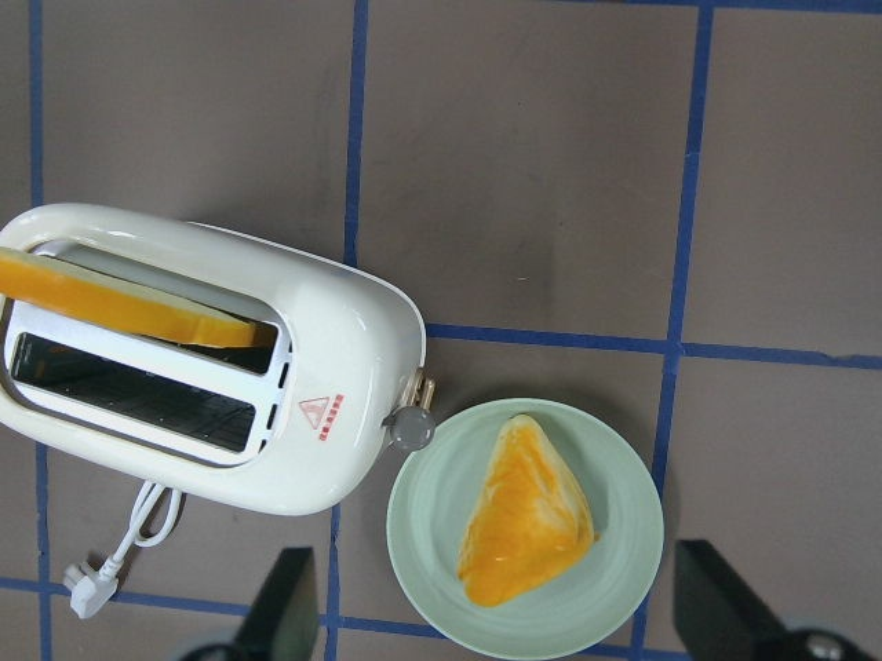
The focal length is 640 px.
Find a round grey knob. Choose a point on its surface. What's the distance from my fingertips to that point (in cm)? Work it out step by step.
Where the fingertips would meet: at (492, 565), depth ≈ 16.0 cm
Round grey knob: at (411, 423), depth ≈ 33.7 cm
Forward = object depth - fingertip depth = 33.7 - 16.0 = 17.7 cm
Right of the fingertips ≈ -3.1 cm
Down from the fingertips ≈ -0.9 cm
Straight-line distance = sqrt(forward^2 + right^2 + down^2) = sqrt(17.7^2 + (-3.1)^2 + (-0.9)^2) = 18.0 cm
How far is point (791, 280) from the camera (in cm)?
45.1
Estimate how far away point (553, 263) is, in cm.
46.3
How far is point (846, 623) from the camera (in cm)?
47.7
